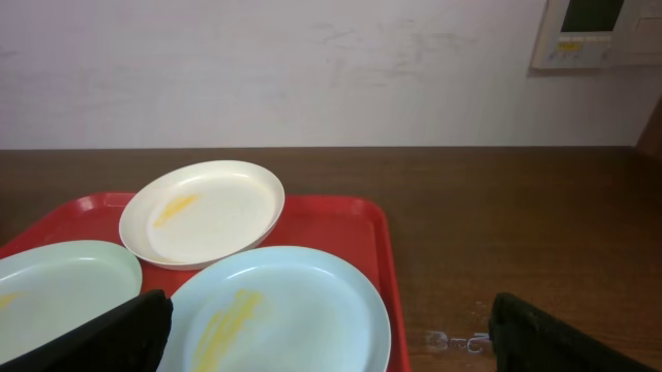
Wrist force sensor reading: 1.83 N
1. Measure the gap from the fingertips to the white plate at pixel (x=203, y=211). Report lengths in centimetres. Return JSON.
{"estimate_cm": 35.3}
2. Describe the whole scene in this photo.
Three pale, shallow dishes with yellow smears sit on a red tray on a dark brown wooden surface. A pale wall is behind them, with part of a wall-mounted panel with a dark screen at the upper right. Two dark gripper fingers reach in from the lower left and lower right.
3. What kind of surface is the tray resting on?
A dark brown wooden tabletop
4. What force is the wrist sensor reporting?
The wrist sensor is reporting a force of 1.83 N.
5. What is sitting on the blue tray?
The tray is red, not blue, and it holds pale dishes with yellow smears.
